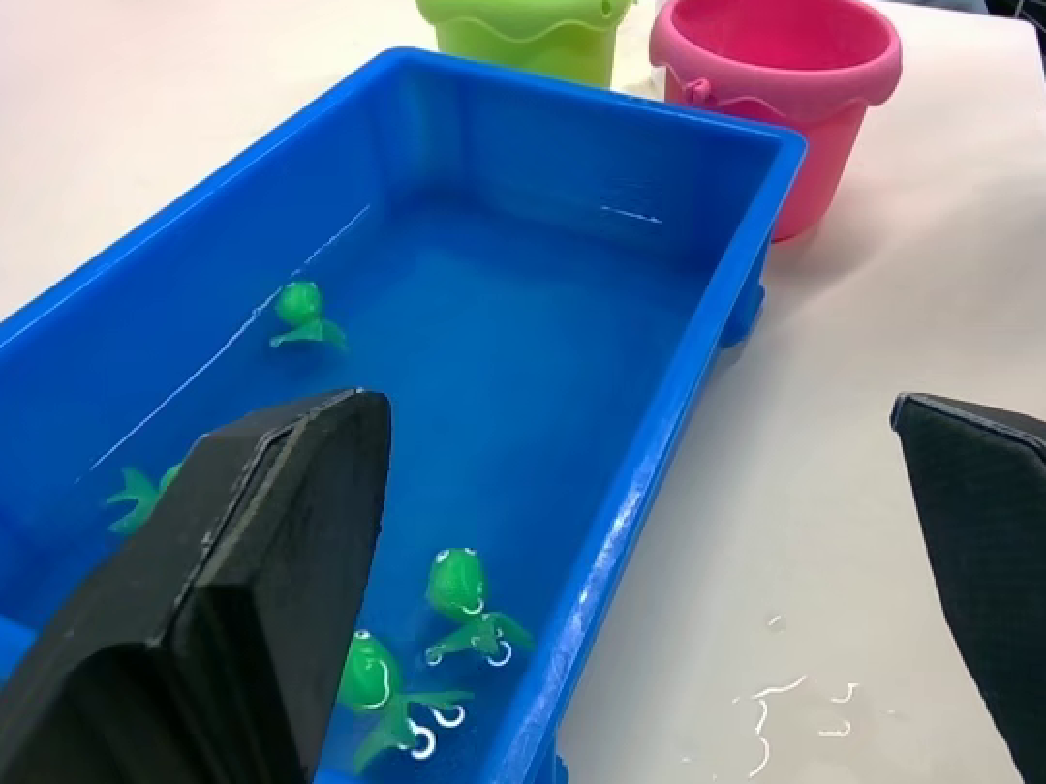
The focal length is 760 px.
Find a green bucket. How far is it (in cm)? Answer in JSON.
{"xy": [554, 33], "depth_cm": 35.4}
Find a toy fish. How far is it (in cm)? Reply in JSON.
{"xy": [301, 304], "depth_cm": 30.0}
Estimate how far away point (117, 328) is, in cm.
24.6
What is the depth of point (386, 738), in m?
0.204
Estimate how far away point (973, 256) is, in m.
0.395
